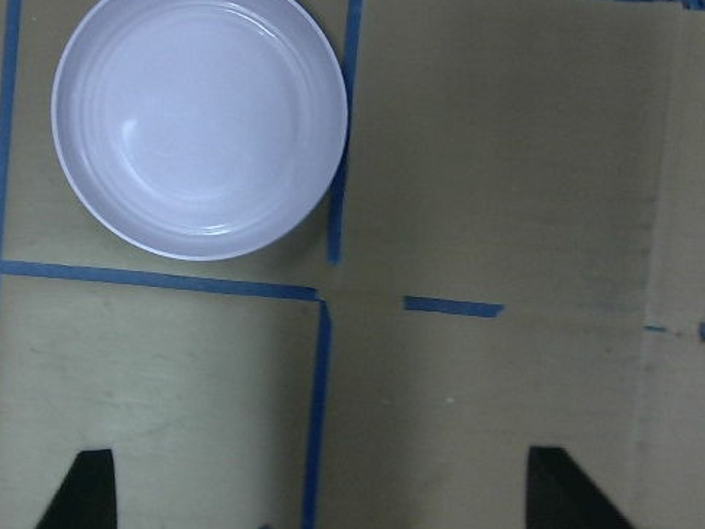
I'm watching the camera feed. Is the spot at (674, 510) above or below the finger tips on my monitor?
Below

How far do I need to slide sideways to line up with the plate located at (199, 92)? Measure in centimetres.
6.5 centimetres left

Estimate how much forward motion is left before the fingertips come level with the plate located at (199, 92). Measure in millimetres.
Approx. 331 millimetres

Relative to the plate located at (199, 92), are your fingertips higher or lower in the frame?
Lower

